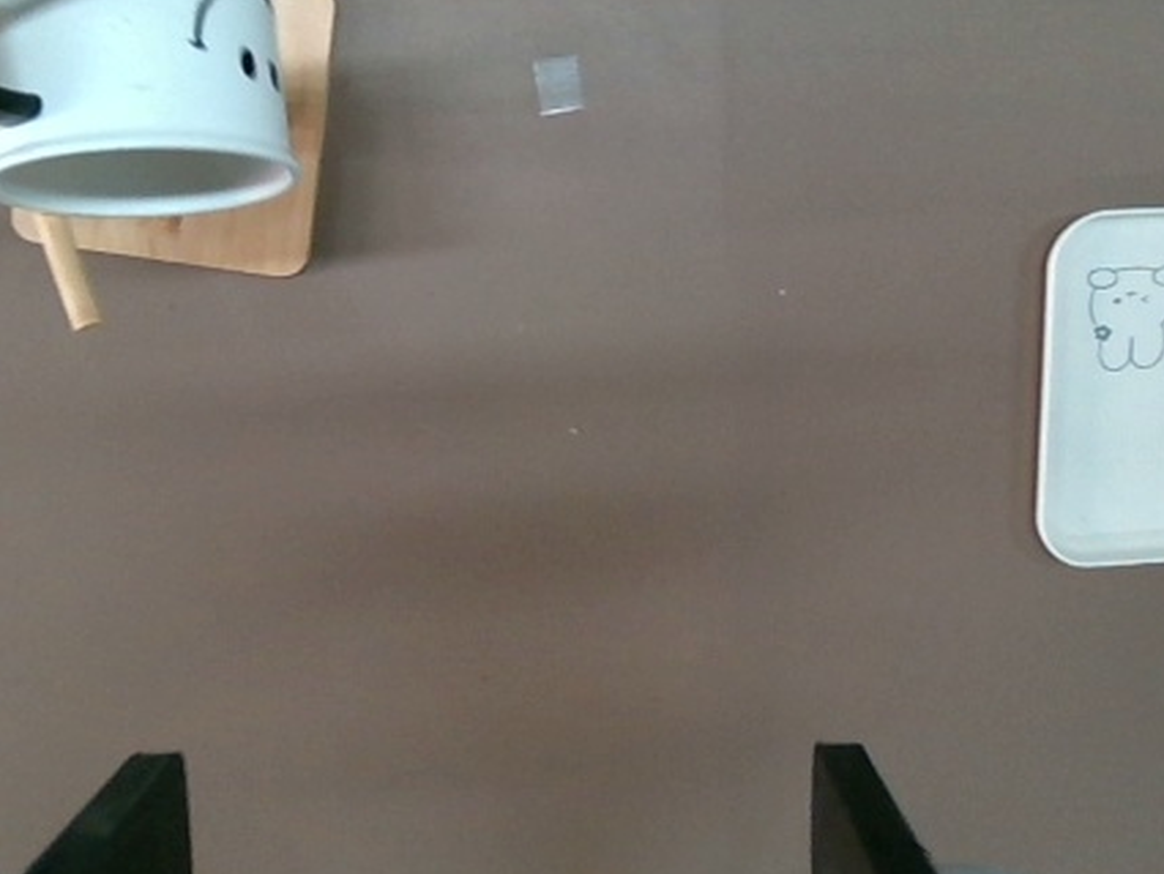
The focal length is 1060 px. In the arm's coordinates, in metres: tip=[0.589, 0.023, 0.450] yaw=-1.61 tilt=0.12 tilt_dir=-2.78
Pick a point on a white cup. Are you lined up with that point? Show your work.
White cup: at (124, 94)
Spot straight below the gripper: (518, 323)
Gap right in the picture ≈ -0.107 m
Gap up in the picture ≈ 0.113 m
Picture right, in the arm's axes = (cos(yaw), sin(yaw)) = (cos(-1.61), sin(-1.61)) = (-0.039, -0.999)
Picture up, in the arm's axes = (-sin(yaw), cos(yaw)) = (0.999, -0.039)
Move = gap right · picture right + gap up · picture up = -0.107 · (-0.039, -0.999) + 0.113 · (0.999, -0.039) = (0.117, 0.102) m
New position = tip + move = (0.589, 0.023) + (0.117, 0.102) = (0.706, 0.125) m
Distance to move = √(0.117² + 0.102²) = 0.155 m
Lined up (within 0.02 m)? 0.155 ≥ 0.02, so no
